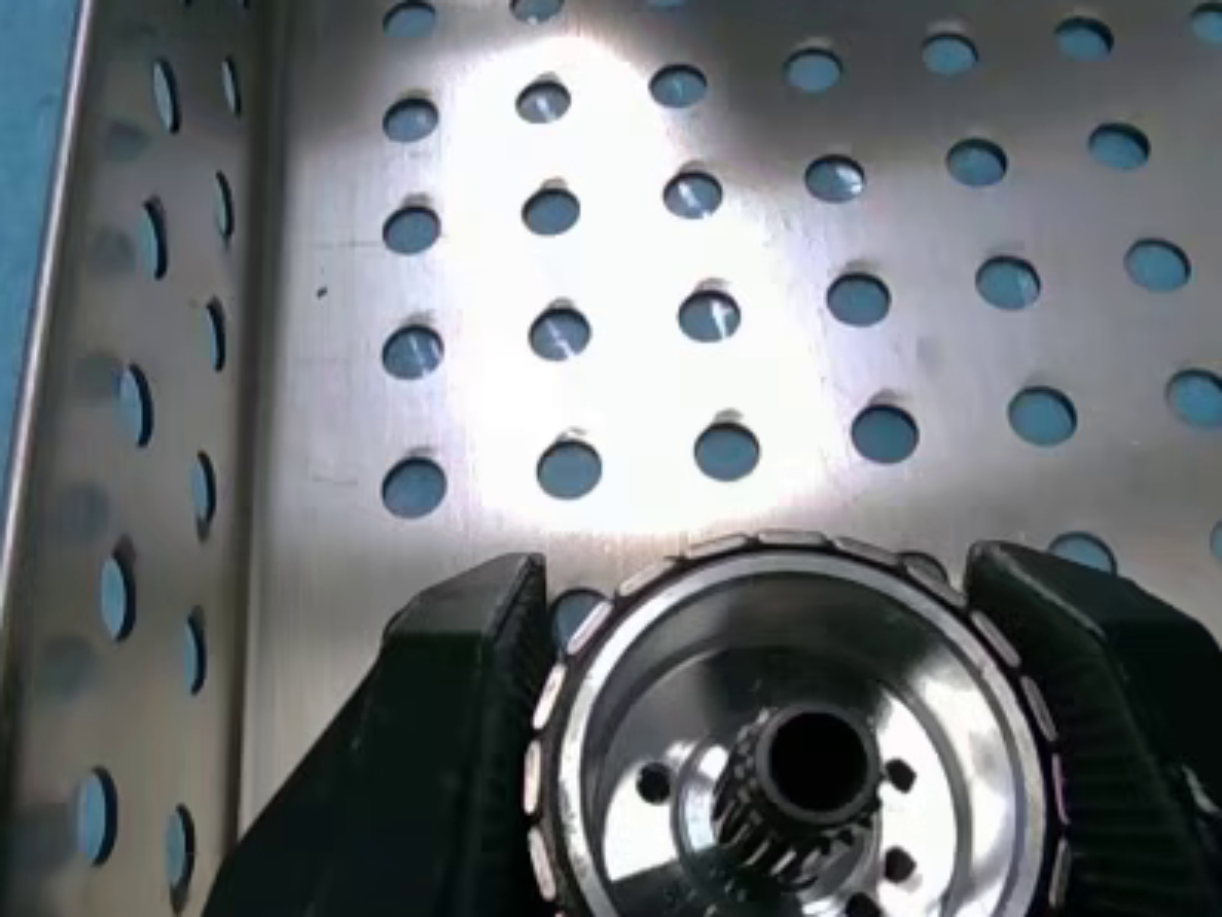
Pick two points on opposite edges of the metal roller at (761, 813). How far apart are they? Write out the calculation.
True size ≈ 3.4 cm
Edge pixels: (532, 813), (1056, 813)
Apparent size = 1056 - 532 = 524 px
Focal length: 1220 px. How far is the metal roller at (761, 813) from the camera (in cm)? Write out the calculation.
Distance = focal length × true size / apparent size = 1220 × 3.4 / 524 = 7.9 cm
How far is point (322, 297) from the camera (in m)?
0.133
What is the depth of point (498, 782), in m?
0.076
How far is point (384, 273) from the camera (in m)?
0.133
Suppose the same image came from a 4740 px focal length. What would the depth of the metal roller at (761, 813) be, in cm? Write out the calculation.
Distance = focal length × true size / apparent size = 4740 × 3.4 / 524 = 30.8 cm
